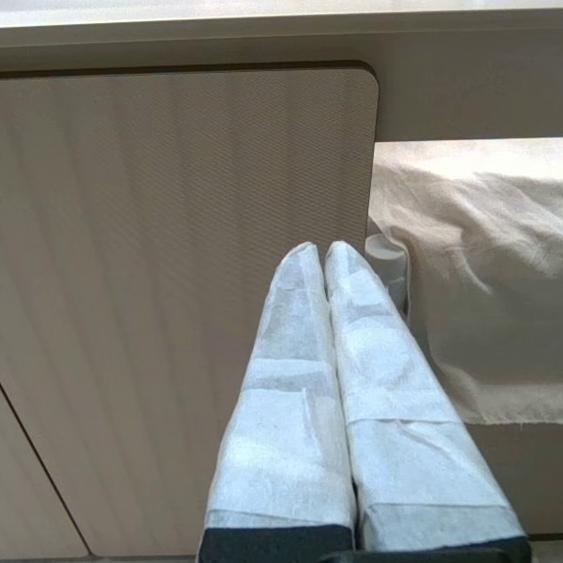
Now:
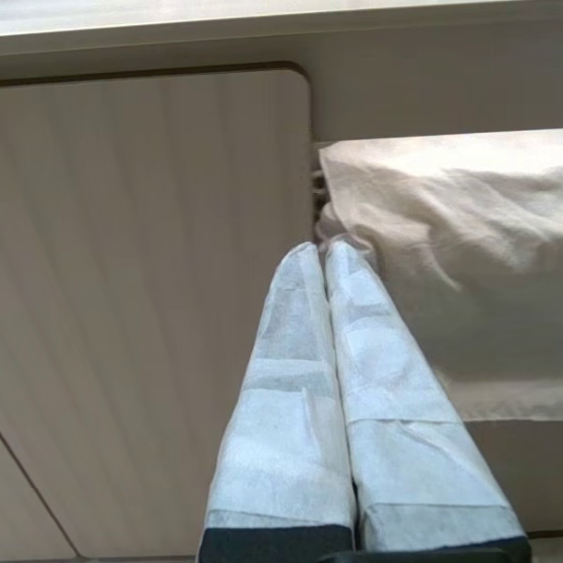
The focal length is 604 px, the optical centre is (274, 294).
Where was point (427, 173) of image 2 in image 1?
[460, 177]
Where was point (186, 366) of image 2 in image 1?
[222, 365]
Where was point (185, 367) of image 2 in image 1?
[221, 365]
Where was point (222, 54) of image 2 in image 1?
[294, 51]
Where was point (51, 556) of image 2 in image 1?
[61, 554]
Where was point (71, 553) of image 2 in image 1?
[83, 551]
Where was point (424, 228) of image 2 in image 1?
[456, 231]
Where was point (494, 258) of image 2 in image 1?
[525, 263]
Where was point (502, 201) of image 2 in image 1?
[533, 206]
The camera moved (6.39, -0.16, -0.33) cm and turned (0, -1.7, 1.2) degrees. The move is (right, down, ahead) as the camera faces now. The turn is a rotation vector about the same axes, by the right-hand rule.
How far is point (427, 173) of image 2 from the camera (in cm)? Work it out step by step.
Match in image 1: (460, 177)
Lens distortion: small
With the camera's turn undone = (460, 177) rotated by (0, 1.7, -1.2) degrees = (477, 172)
Shift in x = 477 - 427 = 50 px
Pixels from centre = 477 - 274 = 203 px
Depth = (focal length * move right - pixels from centre * move ahead) / shift = (604 * 6.39 - 203 * (-0.33)) / 50 = (3859.56 - (-66.99)) / 50 = 3926.55 / 50 = 78.5 cm
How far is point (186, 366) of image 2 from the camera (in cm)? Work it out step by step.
Match in image 1: (222, 365)
Lens distortion: small
With the camera's turn undone = (222, 365) rotated by (0, 1.7, -1.2) degrees = (242, 366)
Shift in x = 242 - 186 = 56 px
Pixels from centre = 242 - 274 = -32 px
Depth = (focal length * move right - pixels from centre * move ahead) / shift = (604 * 6.39 - (-32) * (-0.33)) / 56 = (3859.56 - 10.56) / 56 = 3849 / 56 = 68.7 cm
